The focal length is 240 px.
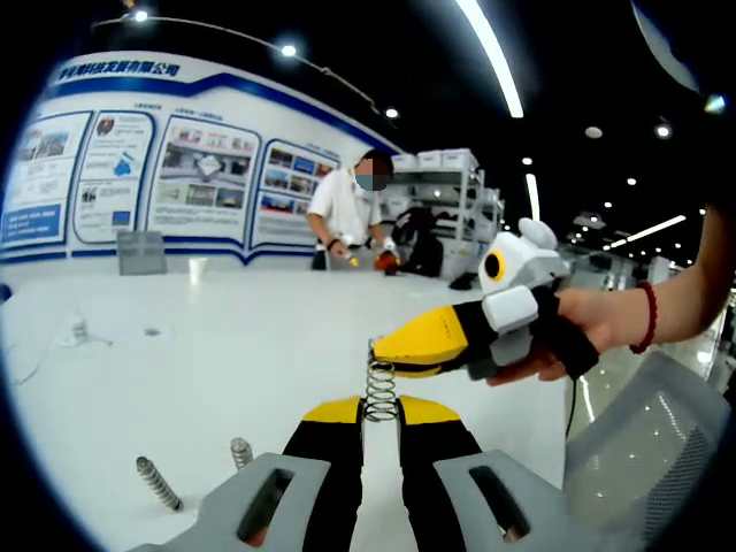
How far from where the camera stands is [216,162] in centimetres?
160.5

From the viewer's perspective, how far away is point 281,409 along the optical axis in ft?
0.79

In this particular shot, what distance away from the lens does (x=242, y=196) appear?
1.90 m

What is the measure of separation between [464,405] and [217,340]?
414 mm

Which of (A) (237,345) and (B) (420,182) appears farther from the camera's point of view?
(B) (420,182)

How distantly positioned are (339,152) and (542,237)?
2.93 metres

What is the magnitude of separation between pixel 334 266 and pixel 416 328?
1.41m

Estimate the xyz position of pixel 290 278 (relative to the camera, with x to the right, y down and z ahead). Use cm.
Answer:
(-36.2, -1.2, 101.4)

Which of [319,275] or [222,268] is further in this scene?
[222,268]

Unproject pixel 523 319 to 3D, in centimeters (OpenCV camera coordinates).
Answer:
(8.4, 2.1, 11.8)

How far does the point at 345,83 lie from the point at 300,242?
1.96 meters

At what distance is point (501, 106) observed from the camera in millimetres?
2144

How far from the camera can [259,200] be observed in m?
2.05

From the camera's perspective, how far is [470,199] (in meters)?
3.08

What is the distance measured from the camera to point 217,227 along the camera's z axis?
1800mm

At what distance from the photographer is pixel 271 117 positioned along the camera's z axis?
184.9 centimetres
